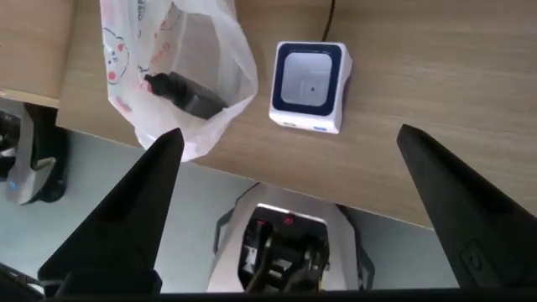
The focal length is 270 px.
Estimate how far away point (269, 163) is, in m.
0.436
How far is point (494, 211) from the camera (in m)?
0.073
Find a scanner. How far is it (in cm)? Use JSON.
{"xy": [308, 86], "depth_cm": 35.6}
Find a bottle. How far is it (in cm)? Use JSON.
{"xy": [186, 95], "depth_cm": 38.3}
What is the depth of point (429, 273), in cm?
97.4
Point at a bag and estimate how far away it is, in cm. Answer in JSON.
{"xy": [126, 50], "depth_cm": 40.2}
